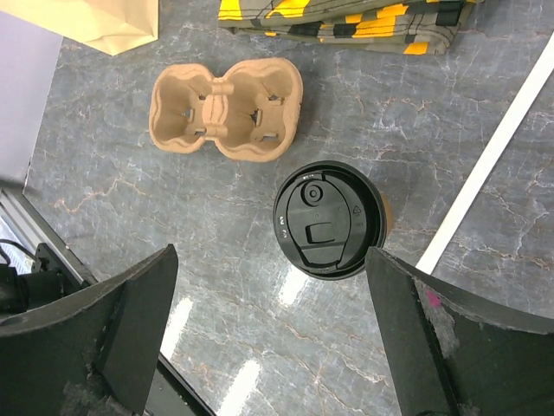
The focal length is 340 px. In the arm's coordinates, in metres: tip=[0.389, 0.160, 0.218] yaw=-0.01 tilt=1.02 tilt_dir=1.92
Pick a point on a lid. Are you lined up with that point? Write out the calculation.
Lid: pixel (330, 217)
Going straight down, the gripper lands at: (343, 245)
Error right in the image ~ -0.008 m
Error up in the image ~ 0.020 m
Image right, in the arm's axes = (cos(yaw), sin(yaw)) = (cos(-0.01), sin(-0.01)) = (1.000, -0.010)
Image up, in the arm's axes = (-sin(yaw), cos(yaw)) = (0.010, 1.000)
Move = error right * image right + error up * image up = -0.008 * (1.000, -0.010) + 0.020 * (0.010, 1.000) = (-0.008, 0.020) m
Goal = tip + move = (0.389, 0.160) + (-0.008, 0.020) = (0.381, 0.180) m
Length of the move = sqrt((-0.008)**2 + 0.020**2) = 0.022 m
Lined up (within 0.02 m)? 0.022 >= 0.02, so no
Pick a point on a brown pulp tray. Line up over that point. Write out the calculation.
Brown pulp tray: pixel (245, 110)
Going straight down, the gripper lands at: (343, 245)
Error right in the image ~ -0.139 m
Error up in the image ~ 0.147 m
Image right, in the arm's axes = (cos(yaw), sin(yaw)) = (cos(-0.01), sin(-0.01)) = (1.000, -0.010)
Image up, in the arm's axes = (-sin(yaw), cos(yaw)) = (0.010, 1.000)
Move = error right * image right + error up * image up = -0.139 * (1.000, -0.010) + 0.147 * (0.010, 1.000) = (-0.138, 0.148) m
Goal = tip + move = (0.389, 0.160) + (-0.138, 0.148) = (0.251, 0.308) m
Length of the move = sqrt((-0.138)**2 + 0.148**2) = 0.202 m
Lined up before the move (within 0.02 m)? 0.202 >= 0.02, so no
